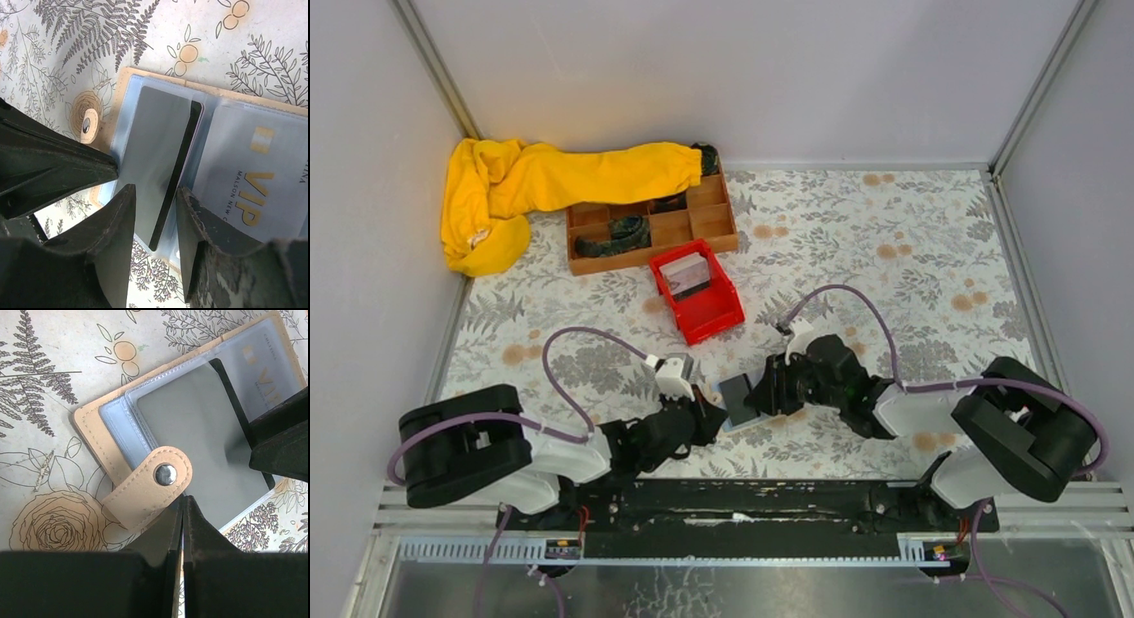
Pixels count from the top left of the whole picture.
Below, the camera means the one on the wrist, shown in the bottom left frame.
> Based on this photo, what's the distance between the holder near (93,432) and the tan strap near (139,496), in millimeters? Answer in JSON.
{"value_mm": 40}
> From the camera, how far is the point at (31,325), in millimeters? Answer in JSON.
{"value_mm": 133}
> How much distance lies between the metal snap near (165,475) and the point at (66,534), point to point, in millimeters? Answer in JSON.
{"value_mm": 53}
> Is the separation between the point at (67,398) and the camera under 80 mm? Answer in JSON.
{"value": false}
